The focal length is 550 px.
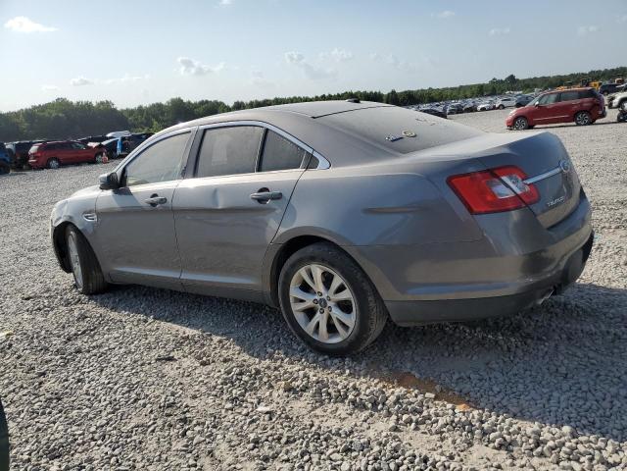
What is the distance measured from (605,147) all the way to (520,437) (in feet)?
42.2

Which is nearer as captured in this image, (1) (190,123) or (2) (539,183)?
(2) (539,183)

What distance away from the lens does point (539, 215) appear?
2.98m

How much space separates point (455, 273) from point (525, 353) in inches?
31.0

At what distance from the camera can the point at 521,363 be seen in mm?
3193

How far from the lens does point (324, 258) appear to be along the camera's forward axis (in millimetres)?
3324

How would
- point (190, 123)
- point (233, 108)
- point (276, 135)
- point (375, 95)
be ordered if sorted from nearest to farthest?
point (276, 135) < point (190, 123) < point (233, 108) < point (375, 95)

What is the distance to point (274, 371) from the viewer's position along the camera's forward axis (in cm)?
352

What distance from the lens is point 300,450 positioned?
2.67m

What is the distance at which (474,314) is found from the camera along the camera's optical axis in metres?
3.02

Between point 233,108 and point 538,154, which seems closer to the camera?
point 538,154

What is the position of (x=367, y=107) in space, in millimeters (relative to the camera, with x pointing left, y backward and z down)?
(-423, -4242, -995)

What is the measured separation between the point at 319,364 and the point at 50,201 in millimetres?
13840

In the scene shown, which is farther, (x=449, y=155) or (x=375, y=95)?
(x=375, y=95)

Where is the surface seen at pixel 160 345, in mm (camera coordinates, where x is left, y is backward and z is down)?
(1160, -4125, 834)

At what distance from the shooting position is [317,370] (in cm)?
347

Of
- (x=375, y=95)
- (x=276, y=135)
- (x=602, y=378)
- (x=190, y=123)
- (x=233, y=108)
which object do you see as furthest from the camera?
(x=375, y=95)

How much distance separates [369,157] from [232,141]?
1241 mm

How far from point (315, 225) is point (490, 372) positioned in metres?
1.33

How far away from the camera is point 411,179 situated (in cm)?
302

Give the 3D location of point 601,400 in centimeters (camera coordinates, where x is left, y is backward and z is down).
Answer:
(-145, -275, 83)

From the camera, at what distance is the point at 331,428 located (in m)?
2.83

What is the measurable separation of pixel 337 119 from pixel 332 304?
50.2 inches
